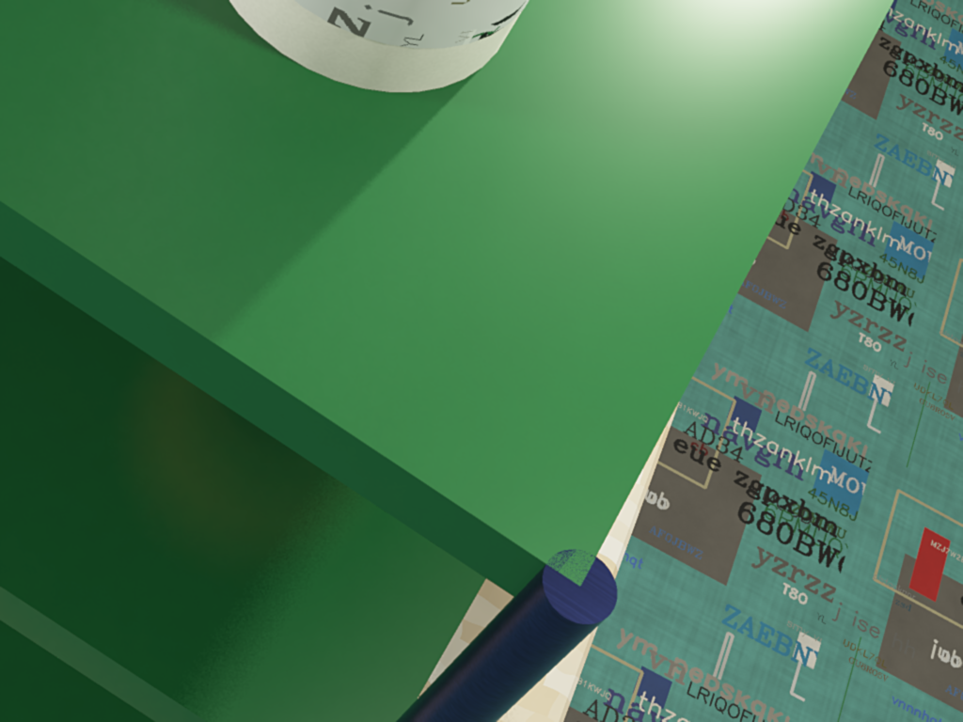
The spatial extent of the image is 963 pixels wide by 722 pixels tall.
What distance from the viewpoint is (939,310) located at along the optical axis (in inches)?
82.04

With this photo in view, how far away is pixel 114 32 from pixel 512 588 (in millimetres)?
133

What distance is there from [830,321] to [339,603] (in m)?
1.548

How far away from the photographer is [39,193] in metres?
0.386

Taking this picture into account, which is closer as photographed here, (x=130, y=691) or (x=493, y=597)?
(x=130, y=691)

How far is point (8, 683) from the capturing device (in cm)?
62.6

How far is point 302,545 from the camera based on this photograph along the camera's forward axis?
0.528 metres

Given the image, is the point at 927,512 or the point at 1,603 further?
the point at 927,512

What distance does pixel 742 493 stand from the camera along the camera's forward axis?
6.178ft

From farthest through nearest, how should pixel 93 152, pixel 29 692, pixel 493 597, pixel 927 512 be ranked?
pixel 927 512 > pixel 493 597 > pixel 29 692 > pixel 93 152

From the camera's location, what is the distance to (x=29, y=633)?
50.4 cm

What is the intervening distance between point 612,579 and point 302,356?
0.233 feet

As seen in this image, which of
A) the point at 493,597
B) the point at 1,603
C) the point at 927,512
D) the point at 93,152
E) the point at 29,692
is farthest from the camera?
the point at 927,512

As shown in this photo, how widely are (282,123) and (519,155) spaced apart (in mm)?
51

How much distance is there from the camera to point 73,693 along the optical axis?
632 millimetres

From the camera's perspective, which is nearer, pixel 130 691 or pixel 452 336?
pixel 452 336

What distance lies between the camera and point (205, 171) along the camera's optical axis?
0.402 metres

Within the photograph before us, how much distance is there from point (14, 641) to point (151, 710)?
143 millimetres

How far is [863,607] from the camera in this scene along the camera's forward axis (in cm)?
187.0

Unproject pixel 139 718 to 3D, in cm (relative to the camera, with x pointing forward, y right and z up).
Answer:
(63.6, -10.3, -10.8)

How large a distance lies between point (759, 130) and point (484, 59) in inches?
2.61

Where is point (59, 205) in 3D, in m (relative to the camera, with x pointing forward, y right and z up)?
(0.387, -0.078, 0.029)

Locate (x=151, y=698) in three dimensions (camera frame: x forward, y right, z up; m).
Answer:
(0.500, -0.078, -0.080)
